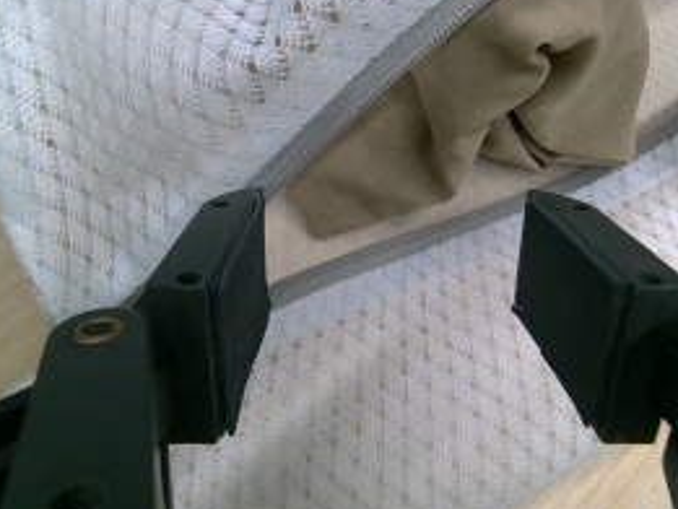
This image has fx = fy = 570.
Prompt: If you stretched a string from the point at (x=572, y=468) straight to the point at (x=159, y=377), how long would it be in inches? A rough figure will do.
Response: 4

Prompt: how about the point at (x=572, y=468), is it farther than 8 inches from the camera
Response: nope

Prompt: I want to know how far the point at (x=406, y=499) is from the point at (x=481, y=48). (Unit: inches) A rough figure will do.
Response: 4

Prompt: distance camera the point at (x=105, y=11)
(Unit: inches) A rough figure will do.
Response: 5

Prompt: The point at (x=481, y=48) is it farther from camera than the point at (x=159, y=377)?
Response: yep

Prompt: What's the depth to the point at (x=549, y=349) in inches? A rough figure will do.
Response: 4

